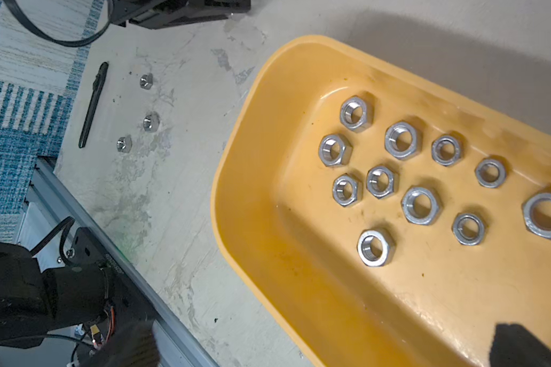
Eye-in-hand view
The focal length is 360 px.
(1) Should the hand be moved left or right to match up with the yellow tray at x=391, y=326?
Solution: right
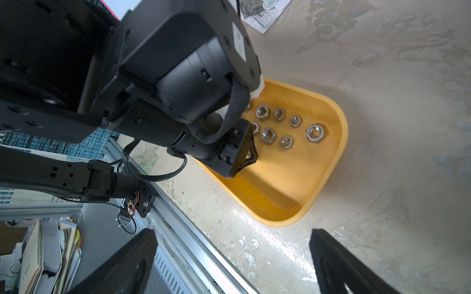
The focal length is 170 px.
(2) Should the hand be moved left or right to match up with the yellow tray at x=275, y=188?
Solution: right
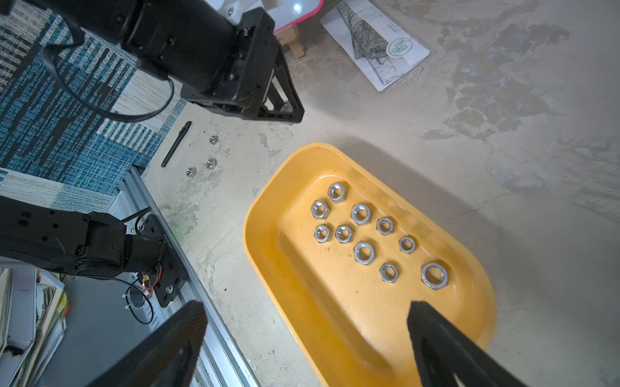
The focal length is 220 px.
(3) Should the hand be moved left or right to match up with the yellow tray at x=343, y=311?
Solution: right
